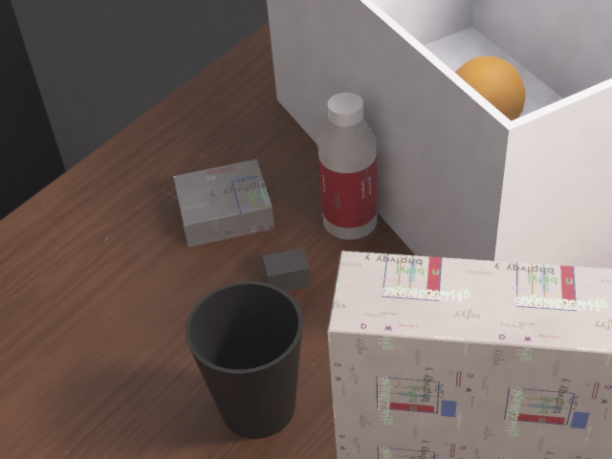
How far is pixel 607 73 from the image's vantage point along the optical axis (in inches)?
36.51

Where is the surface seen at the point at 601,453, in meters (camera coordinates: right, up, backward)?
(0.166, -0.126, -0.537)

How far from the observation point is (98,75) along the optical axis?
2.669m

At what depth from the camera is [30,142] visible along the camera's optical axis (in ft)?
6.847

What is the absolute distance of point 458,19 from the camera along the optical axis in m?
1.093

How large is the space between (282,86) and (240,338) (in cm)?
35.3

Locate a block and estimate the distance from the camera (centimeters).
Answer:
(287, 270), 83.3 centimeters

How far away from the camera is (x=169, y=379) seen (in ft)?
2.585

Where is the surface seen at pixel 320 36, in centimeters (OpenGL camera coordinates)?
(1.3, 17.5, -86.8)

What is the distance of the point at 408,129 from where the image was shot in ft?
2.560

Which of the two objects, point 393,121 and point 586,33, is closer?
point 393,121

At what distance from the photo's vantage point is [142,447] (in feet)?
2.440

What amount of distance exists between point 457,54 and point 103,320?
0.503 meters

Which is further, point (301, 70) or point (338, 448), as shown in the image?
point (301, 70)

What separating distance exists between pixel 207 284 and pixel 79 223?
0.514ft

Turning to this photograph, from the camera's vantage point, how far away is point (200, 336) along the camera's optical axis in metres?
0.713

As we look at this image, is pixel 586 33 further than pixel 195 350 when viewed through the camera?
Yes

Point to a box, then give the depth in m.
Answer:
(224, 203), 0.889 m

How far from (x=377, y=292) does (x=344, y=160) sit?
0.321 meters
